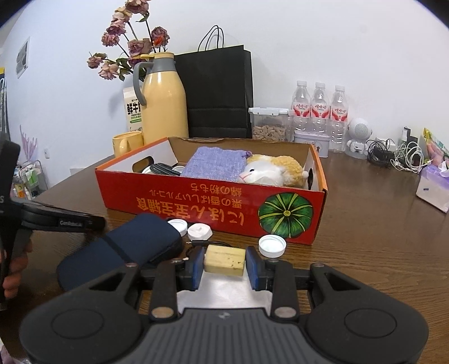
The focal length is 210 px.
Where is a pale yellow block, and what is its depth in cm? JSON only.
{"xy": [224, 259], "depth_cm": 14.0}
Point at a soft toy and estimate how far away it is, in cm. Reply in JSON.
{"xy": [269, 172], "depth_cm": 26.8}
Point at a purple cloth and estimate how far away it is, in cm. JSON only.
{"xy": [216, 165], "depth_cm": 32.5}
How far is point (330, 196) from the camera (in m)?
0.34
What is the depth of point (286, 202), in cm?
20.9
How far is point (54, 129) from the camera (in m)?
1.04
